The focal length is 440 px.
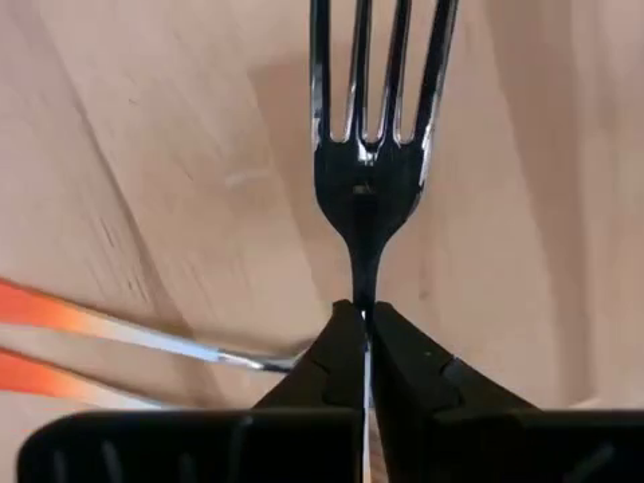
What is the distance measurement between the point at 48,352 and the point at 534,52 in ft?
0.577

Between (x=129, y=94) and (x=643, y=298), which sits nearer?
(x=129, y=94)

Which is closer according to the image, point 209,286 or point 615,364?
point 209,286

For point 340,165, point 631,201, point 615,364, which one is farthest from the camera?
point 615,364

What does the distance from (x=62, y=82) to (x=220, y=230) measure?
5.7cm

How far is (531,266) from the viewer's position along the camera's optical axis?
0.480 ft

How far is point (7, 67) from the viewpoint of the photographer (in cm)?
11.5

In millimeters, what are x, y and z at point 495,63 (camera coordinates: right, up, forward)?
(50, 51, 124)

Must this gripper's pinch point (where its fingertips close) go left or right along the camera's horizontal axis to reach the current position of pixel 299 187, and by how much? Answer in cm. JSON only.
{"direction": "left", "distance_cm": 1.9}

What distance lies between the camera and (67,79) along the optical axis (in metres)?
0.117

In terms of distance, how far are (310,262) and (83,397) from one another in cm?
9.0

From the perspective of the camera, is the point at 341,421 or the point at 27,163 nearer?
the point at 341,421

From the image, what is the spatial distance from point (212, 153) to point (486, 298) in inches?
3.99

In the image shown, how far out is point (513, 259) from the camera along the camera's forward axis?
0.476 ft

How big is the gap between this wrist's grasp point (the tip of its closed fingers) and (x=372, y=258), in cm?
1.9

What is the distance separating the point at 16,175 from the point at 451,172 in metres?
0.126

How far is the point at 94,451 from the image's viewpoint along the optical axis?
1.40 inches

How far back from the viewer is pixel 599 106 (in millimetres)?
130

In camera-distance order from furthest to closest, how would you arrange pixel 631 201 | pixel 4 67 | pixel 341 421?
pixel 631 201 > pixel 4 67 > pixel 341 421

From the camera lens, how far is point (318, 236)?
0.450 ft

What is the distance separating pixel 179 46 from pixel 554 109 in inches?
4.32

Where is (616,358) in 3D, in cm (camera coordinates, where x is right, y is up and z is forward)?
(11.2, -4.5, 16.2)

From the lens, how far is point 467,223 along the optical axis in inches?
5.49

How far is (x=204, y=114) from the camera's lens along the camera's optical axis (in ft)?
0.403

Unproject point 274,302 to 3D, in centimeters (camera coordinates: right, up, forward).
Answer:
(-1.5, -2.0, 14.3)

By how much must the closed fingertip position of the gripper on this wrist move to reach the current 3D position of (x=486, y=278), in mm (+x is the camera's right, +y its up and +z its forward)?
(43, 7, 38)

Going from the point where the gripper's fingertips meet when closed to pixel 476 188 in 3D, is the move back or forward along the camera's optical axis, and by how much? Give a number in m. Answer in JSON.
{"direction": "forward", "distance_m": 0.027}
